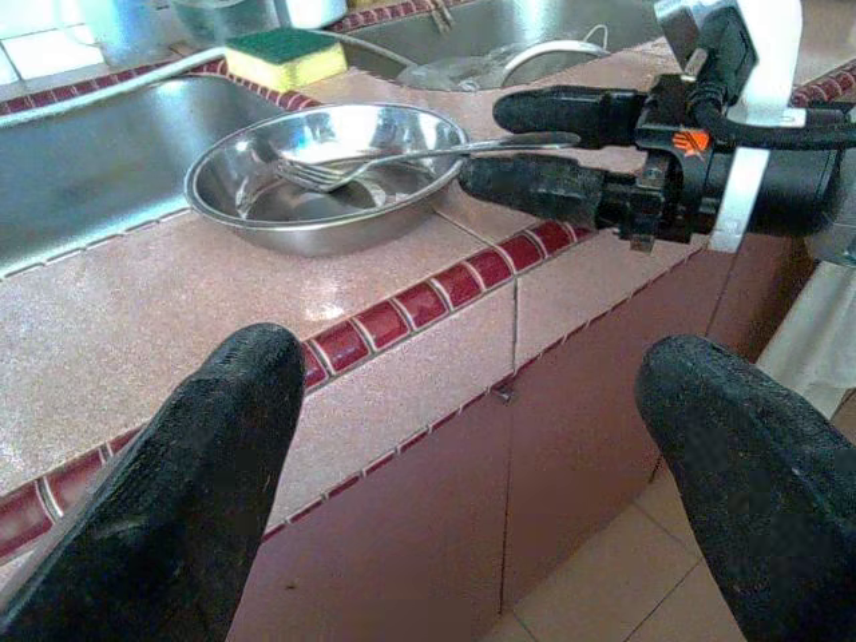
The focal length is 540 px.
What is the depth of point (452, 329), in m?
0.237
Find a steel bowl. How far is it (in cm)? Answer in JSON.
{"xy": [321, 236], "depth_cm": 23.9}
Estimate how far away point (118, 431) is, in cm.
18.7
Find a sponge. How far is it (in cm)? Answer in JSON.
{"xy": [282, 58], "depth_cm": 44.3}
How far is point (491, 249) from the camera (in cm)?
25.5
